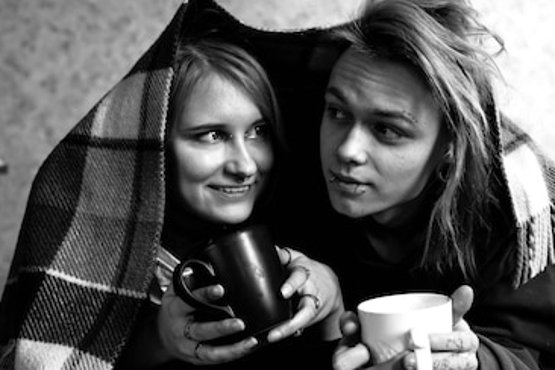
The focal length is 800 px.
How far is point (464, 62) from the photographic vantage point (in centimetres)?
99

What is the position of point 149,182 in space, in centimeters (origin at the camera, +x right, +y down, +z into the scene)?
(-17, 0, 107)

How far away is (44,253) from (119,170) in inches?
5.6

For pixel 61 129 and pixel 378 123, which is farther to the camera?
pixel 61 129

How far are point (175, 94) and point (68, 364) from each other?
38cm

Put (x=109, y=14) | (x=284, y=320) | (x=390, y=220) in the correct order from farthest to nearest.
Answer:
(x=109, y=14) → (x=390, y=220) → (x=284, y=320)

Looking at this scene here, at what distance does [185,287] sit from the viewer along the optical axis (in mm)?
880

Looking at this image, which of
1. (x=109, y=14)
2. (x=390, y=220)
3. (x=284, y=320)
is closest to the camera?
(x=284, y=320)

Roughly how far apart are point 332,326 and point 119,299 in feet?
0.92

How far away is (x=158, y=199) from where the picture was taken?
1.06 meters

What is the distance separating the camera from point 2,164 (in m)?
2.51

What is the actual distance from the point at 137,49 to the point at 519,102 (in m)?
1.27

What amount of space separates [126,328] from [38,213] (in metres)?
0.20

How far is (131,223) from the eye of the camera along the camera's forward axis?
3.52 ft

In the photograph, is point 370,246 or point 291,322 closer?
point 291,322

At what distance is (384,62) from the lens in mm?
998

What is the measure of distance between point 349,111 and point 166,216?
33 centimetres

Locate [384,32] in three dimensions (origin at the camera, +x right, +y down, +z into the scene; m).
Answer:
(0.14, -0.19, 1.00)

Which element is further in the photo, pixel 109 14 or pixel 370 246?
pixel 109 14

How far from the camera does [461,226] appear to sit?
103 centimetres

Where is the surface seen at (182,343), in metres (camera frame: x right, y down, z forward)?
(-0.11, 0.18, 0.95)

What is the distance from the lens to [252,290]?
0.88 meters

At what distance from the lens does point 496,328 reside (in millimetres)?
1004
